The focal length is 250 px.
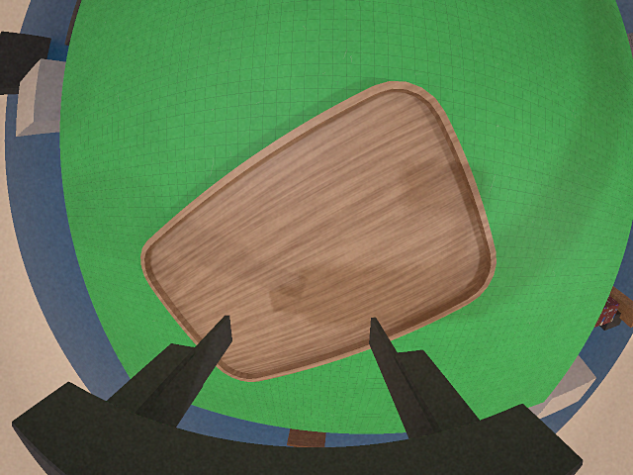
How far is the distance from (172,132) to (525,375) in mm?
474

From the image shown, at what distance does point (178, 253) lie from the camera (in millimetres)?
191

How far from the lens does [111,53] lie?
0.446 feet

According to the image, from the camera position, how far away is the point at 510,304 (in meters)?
0.18

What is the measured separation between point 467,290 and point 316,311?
126 mm

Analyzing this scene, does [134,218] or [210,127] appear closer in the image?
[210,127]

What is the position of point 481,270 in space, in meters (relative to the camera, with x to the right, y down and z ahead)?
(0.132, 0.027, 0.167)

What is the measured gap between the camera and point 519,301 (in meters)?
0.18

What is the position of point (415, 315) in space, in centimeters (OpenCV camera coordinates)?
(8.2, 6.4, 18.6)

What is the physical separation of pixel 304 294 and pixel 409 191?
0.358 ft

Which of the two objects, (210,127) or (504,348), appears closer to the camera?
(210,127)

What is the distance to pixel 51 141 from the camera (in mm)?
1145

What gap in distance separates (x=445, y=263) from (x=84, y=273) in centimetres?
41.3

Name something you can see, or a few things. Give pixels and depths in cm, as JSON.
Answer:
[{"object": "tray", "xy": [329, 237], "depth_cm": 17.2}]

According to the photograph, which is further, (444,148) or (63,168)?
(63,168)

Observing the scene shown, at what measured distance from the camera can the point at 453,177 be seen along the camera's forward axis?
0.15 m

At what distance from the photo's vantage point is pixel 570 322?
17.7 centimetres

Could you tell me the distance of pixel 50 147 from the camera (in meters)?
1.17
